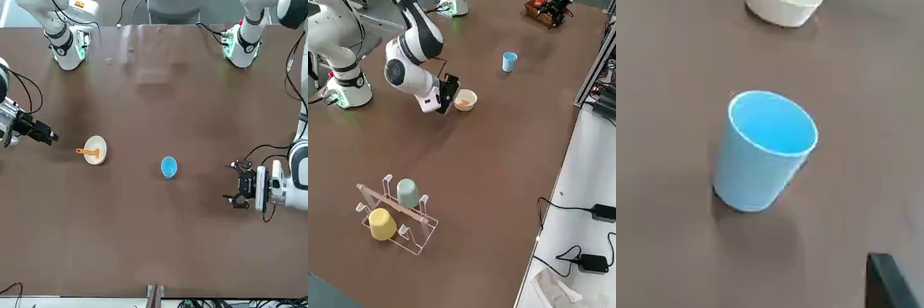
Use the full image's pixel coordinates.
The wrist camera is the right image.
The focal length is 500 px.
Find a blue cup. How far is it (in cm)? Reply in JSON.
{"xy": [761, 156], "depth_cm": 37.2}
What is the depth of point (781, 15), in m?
0.707
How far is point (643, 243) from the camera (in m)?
0.374
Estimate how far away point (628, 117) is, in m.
0.477
